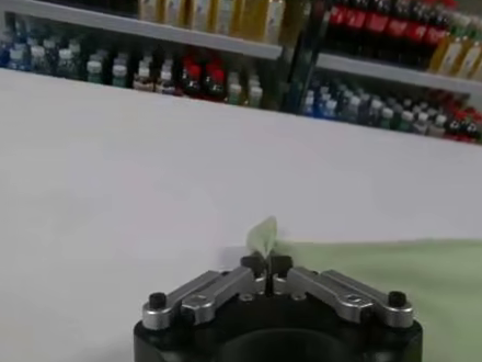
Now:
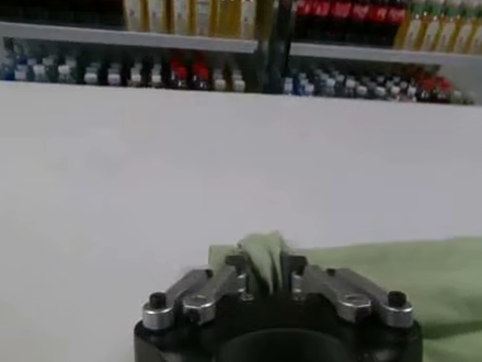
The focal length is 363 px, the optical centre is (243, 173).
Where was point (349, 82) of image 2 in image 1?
[375, 103]
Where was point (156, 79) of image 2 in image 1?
[165, 76]
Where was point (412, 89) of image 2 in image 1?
[441, 117]
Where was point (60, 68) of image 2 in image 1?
[62, 52]
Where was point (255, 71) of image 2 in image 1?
[275, 79]
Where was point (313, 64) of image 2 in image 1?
[338, 78]
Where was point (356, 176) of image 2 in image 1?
[427, 253]
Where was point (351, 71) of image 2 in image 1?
[377, 91]
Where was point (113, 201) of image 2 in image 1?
[68, 275]
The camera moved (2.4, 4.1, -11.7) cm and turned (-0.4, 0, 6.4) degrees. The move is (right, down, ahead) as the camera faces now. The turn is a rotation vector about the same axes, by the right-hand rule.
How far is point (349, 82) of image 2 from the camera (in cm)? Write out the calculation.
Same point in image 1: (375, 103)
Lens distortion: small
Corrected for the turn = (375, 103) rotated by (0.4, 0, -6.4) degrees = (366, 86)
Parallax in x = 366 - 349 = 17 px
Pixels from centre = 366 - 243 = 123 px
Depth = (focal length · move right - pixels from centre · move ahead) / parallax = (363 · 2.4 - 123 · (-11.7)) / 17 = (871.2 - (-1439.1)) / 17 = 2310.3 / 17 = 135.9 cm
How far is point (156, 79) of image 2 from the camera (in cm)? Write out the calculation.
Same point in image 1: (165, 76)
Lens distortion: small
Corrected for the turn = (165, 76) rotated by (0.4, 0, -6.4) degrees = (154, 83)
Parallax in y = 83 - 79 = 4 px, too small to triangulate
Depth by eye ≈ 122.8 cm
